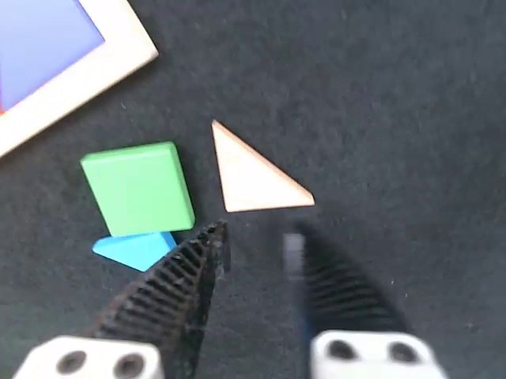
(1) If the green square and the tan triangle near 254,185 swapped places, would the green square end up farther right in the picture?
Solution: yes
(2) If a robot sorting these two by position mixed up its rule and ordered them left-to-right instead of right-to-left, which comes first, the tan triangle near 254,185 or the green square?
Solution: the green square
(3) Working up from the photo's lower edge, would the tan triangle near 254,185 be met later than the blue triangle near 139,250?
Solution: yes
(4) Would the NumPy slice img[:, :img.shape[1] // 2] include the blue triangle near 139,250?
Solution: yes
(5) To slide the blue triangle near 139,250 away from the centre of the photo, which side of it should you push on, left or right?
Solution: right
